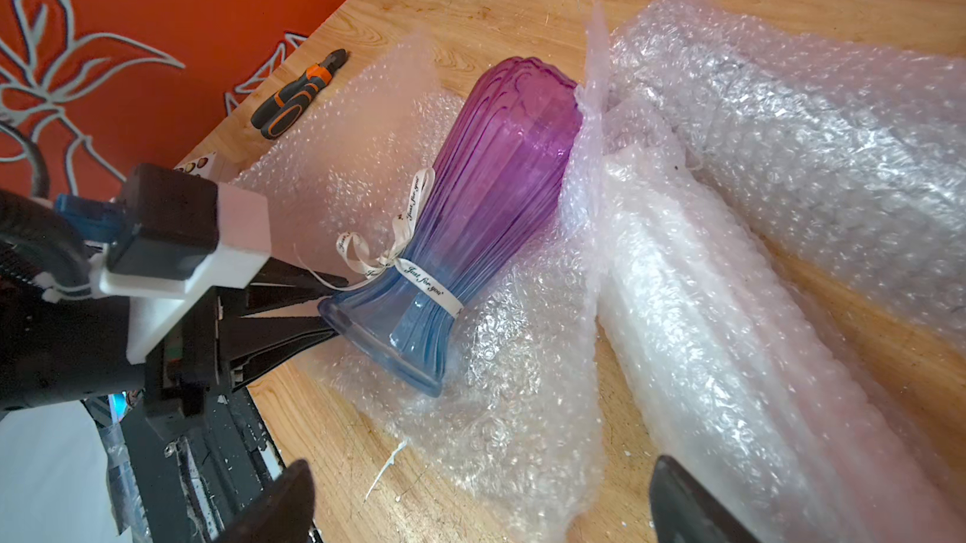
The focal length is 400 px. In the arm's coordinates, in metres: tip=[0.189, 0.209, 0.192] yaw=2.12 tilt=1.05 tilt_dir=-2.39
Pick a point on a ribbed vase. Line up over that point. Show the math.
Ribbed vase: at (482, 228)
Spot straight below the gripper: (580, 503)
Offset right in the picture ≈ -0.036 m
Offset up in the picture ≈ 0.140 m
Picture right, in the arm's axes = (cos(yaw), sin(yaw)) = (cos(2.12), sin(2.12)) = (-0.522, 0.853)
Picture up, in the arm's axes = (-sin(yaw), cos(yaw)) = (-0.853, -0.522)
Move = offset right × picture right + offset up × picture up = -0.036 × (-0.522, 0.853) + 0.140 × (-0.853, -0.522) = (-0.101, -0.104) m
New position = tip + move = (0.189, 0.209) + (-0.101, -0.104) = (0.088, 0.105) m
Length of the move = √((-0.101)² + (-0.104)²) = 0.145 m
Already lined up (within 0.02 m)? 0.145 ≥ 0.02, so no
